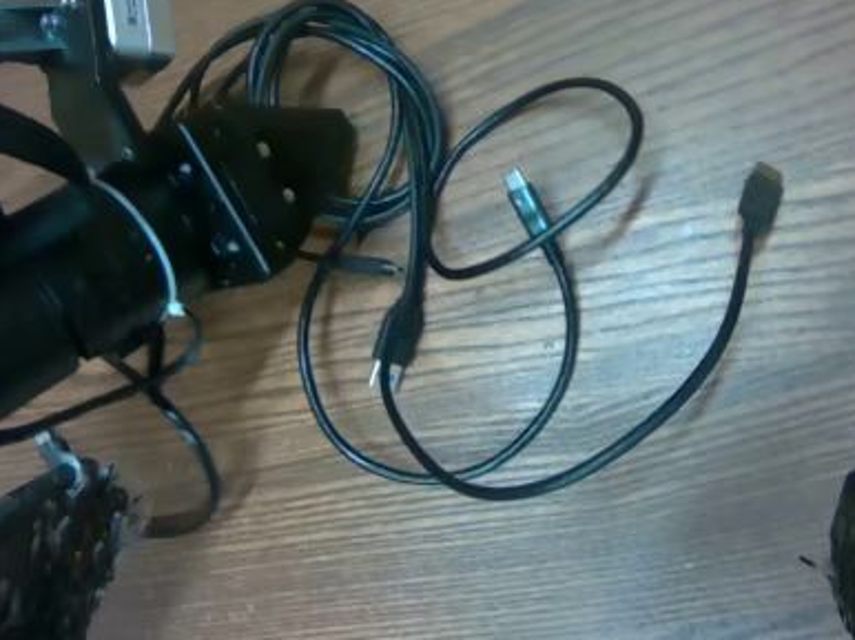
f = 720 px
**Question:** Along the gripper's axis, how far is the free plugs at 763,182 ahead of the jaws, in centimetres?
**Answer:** 21.0

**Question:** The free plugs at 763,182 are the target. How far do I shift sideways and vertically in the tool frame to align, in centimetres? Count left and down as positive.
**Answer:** (-11.3, 3.2)

